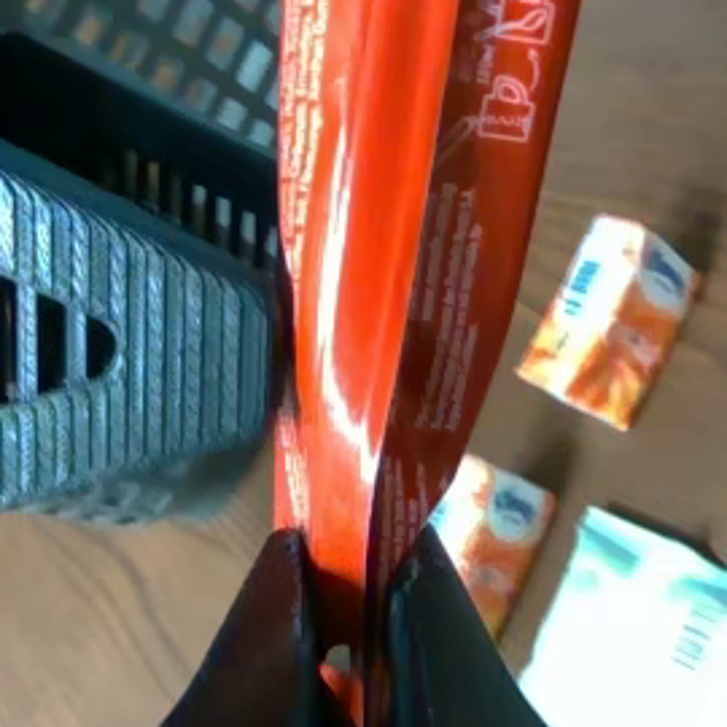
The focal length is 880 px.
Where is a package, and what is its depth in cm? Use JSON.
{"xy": [599, 354], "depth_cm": 33.7}
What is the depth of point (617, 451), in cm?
36.2
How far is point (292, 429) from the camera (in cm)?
8.3
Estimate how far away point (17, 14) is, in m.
0.52
